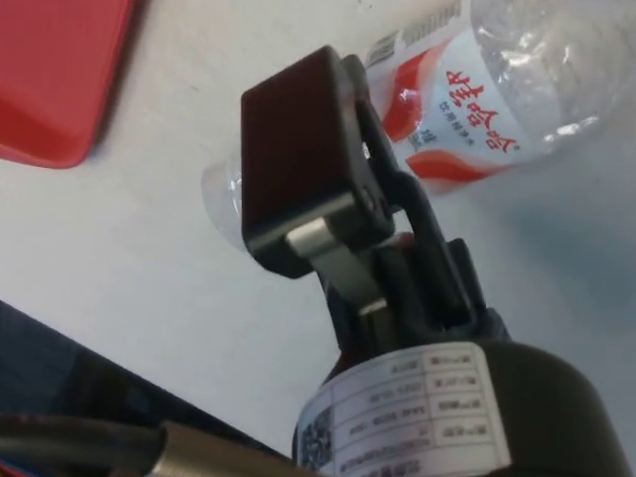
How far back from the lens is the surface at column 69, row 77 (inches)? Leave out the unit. 14.0
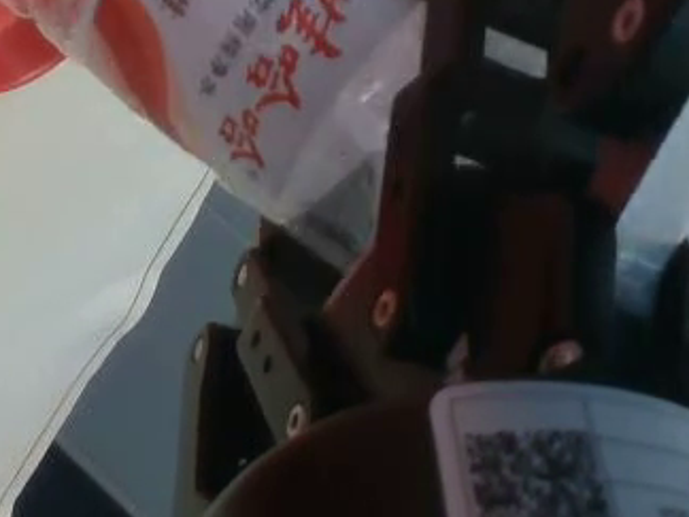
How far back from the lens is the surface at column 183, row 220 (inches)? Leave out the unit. 28.6
